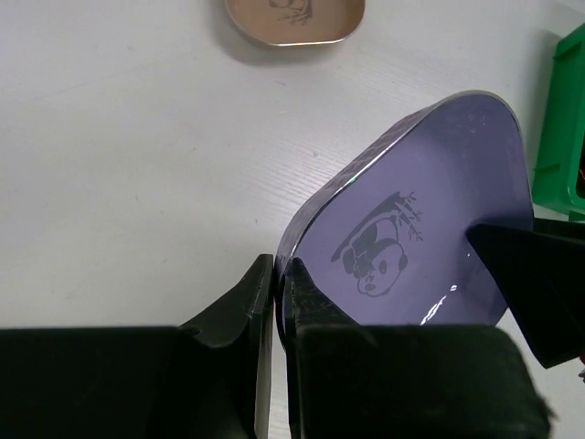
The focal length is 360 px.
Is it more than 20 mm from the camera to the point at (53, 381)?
yes
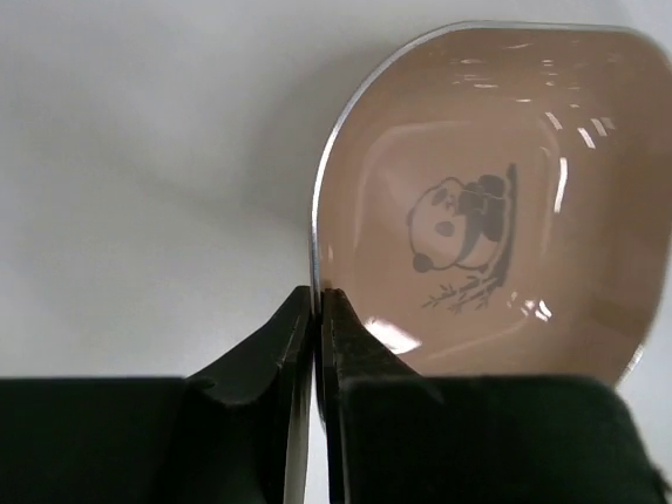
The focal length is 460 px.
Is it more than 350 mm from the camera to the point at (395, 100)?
no
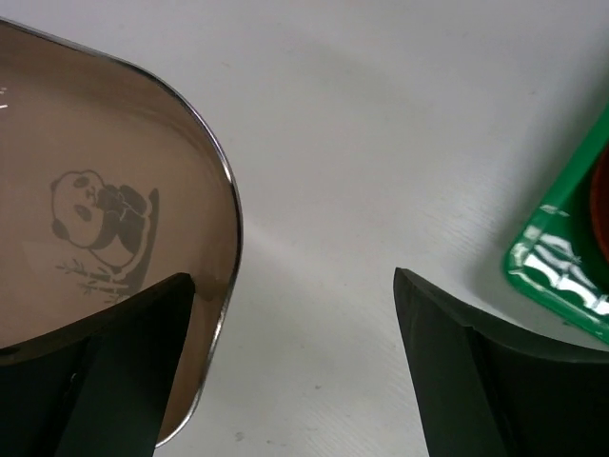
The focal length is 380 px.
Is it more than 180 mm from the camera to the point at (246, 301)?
yes
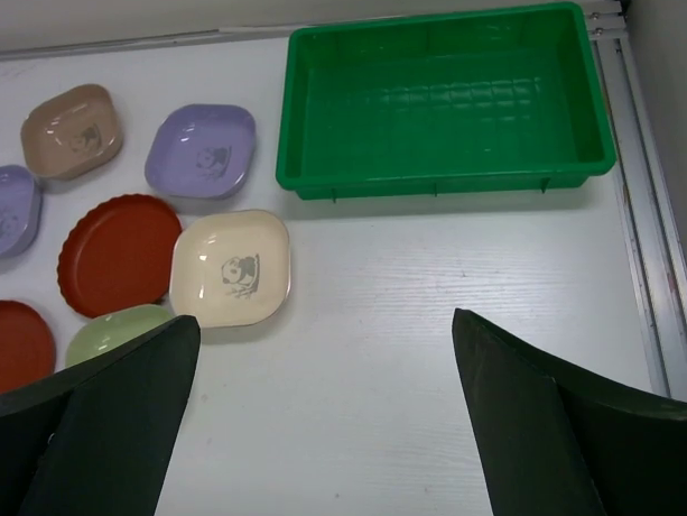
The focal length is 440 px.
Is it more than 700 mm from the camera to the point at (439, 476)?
no
